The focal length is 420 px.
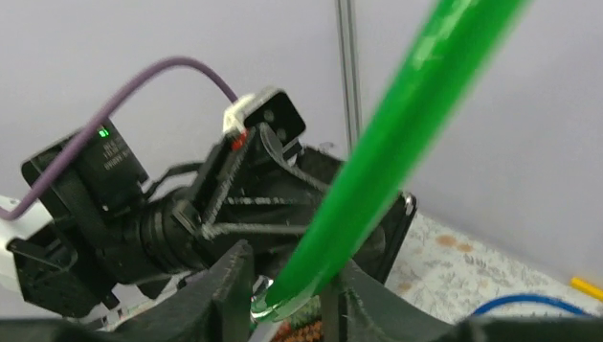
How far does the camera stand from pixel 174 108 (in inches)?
30.97

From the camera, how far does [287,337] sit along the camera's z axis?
613 mm

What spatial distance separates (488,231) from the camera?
81.2 cm

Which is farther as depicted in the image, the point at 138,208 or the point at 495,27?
the point at 138,208

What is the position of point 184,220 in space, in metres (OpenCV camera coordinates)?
(-0.061, 0.026, 0.212)

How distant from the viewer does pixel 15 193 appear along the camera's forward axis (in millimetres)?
675

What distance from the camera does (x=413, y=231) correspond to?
88.2 centimetres

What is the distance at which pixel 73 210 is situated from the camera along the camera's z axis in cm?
26.4

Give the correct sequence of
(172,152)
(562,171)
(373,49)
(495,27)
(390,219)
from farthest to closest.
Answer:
(373,49), (172,152), (562,171), (390,219), (495,27)

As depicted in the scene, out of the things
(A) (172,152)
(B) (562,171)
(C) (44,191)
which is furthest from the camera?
(A) (172,152)

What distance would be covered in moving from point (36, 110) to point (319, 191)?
0.637m

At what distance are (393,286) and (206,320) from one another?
2.300ft

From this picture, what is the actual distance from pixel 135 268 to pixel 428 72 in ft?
0.846

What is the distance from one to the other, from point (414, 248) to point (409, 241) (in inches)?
1.05

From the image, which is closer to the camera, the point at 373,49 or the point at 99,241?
the point at 99,241

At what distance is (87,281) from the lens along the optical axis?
0.285 meters

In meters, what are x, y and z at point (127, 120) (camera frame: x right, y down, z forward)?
(-0.315, -0.091, 0.745)

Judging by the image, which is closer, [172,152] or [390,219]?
[390,219]

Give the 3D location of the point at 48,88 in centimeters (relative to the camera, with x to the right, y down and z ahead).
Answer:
(-41.0, -13.3, 66.1)

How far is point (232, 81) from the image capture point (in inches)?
32.82

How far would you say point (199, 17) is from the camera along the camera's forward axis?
2.501 feet

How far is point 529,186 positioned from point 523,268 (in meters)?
0.151

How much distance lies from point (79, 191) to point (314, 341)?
45.3cm
